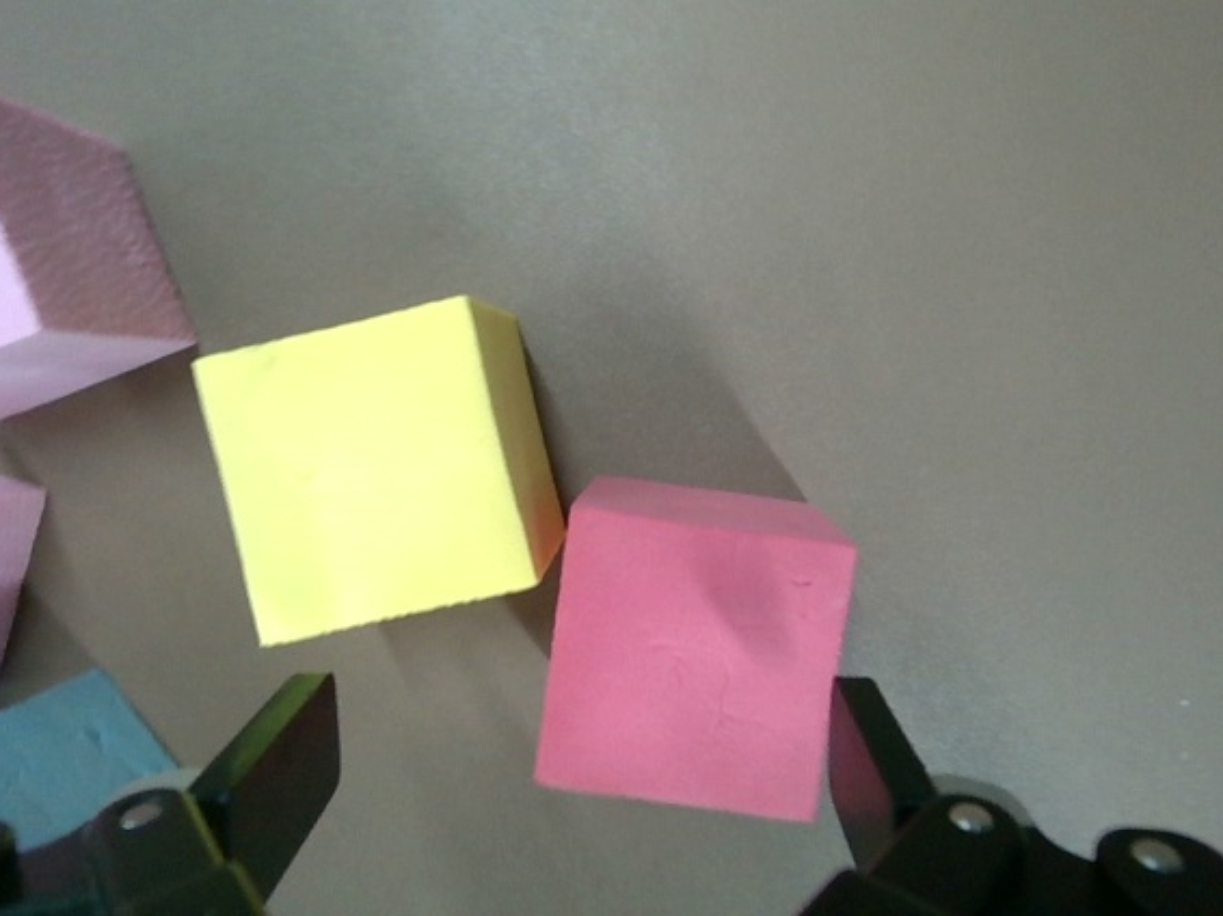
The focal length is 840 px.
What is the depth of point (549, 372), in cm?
23.1
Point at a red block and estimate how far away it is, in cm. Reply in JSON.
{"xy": [694, 647], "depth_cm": 17.3}
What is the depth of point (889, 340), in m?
0.228
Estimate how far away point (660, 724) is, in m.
0.173
